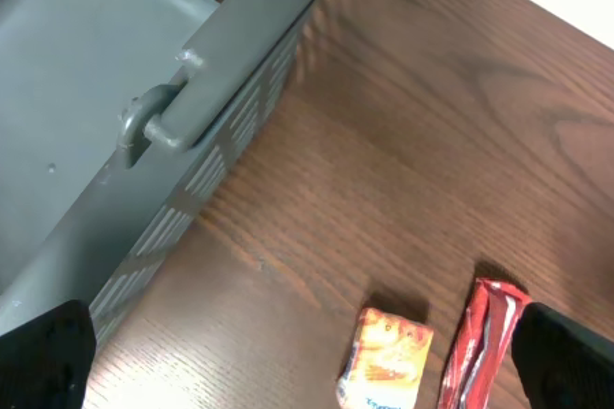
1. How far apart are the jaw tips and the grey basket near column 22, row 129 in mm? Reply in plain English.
The separation between the fingertips and the grey basket near column 22, row 129 measures 362 millimetres.
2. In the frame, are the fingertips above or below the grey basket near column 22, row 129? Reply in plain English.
The fingertips appear below the grey basket near column 22, row 129 in the frame.
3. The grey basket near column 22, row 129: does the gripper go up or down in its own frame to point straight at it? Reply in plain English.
For pointing at the grey basket near column 22, row 129, the required vertical shift in the gripper's frame is down.
